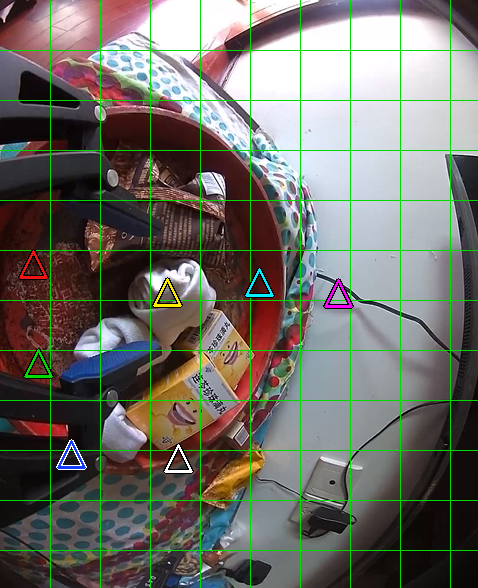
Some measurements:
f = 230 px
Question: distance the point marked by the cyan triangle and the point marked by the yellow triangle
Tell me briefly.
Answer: Straight line: 7.1 in.

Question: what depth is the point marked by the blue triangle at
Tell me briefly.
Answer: About 1.7 in.

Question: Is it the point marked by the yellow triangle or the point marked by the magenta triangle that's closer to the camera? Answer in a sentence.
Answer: The point marked by the yellow triangle is closest.

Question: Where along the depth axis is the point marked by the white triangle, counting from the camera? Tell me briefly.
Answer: 7.1 in, roughly.

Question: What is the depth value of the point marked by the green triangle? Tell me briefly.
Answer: Maybe 4.6 in.

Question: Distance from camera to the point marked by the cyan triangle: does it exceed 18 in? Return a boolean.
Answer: false

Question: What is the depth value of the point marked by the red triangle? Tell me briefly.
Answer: 4.5 in.

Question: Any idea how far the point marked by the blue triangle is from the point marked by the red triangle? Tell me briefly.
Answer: Somewhere around 5.3 in.

